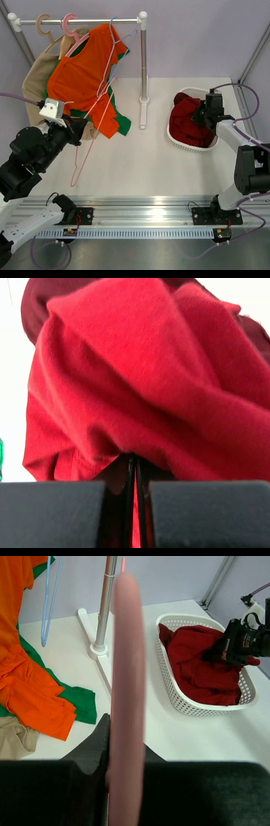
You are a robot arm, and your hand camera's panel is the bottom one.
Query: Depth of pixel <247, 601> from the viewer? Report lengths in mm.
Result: 547 mm
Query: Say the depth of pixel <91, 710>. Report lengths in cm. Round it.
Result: 58 cm
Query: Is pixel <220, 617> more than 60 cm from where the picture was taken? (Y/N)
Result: Y
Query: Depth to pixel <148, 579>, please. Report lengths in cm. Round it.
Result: 81 cm
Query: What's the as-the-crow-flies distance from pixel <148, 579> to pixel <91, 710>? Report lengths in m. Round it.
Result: 0.51 m
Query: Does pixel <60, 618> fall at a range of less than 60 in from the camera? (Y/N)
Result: Y
